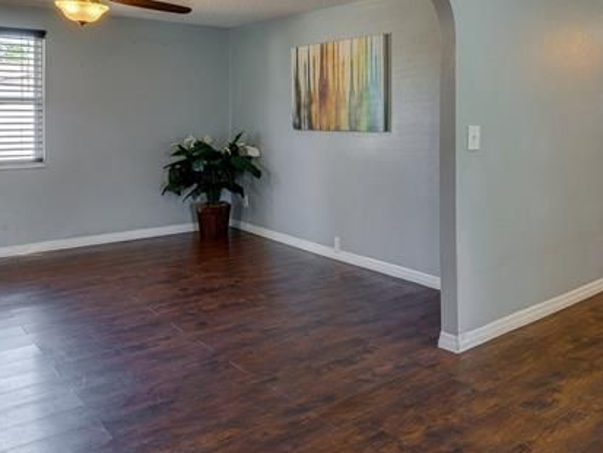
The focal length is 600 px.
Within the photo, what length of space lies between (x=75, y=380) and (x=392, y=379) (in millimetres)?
1570

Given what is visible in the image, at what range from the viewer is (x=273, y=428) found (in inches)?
112

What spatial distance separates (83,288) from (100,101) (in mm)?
2303

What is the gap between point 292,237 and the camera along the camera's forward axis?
6.44 metres

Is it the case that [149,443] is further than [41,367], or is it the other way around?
[41,367]

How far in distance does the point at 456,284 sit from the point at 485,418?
86cm

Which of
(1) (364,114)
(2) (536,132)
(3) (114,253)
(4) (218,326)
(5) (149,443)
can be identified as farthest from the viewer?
(3) (114,253)

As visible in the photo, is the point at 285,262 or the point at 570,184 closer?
the point at 570,184

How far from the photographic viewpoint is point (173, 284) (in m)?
5.28

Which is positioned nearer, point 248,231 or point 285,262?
point 285,262

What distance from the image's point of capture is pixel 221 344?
12.8ft

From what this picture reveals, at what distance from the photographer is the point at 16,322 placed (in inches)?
182

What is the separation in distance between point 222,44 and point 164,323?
4.01m

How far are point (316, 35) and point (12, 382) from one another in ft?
11.7

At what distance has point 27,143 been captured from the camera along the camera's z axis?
6.64 meters

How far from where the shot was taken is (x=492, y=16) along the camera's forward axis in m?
3.23

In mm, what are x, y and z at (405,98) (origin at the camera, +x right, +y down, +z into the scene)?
(831, -1024, 4717)

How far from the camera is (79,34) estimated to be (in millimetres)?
6525

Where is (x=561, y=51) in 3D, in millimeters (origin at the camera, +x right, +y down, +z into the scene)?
(1709, -1144, 3597)

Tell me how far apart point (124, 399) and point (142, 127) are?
4245mm

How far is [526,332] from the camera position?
3.59 meters

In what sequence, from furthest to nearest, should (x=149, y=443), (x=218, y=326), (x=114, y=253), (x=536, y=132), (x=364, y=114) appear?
(x=114, y=253), (x=364, y=114), (x=218, y=326), (x=536, y=132), (x=149, y=443)

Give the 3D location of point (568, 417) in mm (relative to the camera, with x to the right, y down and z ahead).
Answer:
(1170, 839, 2582)
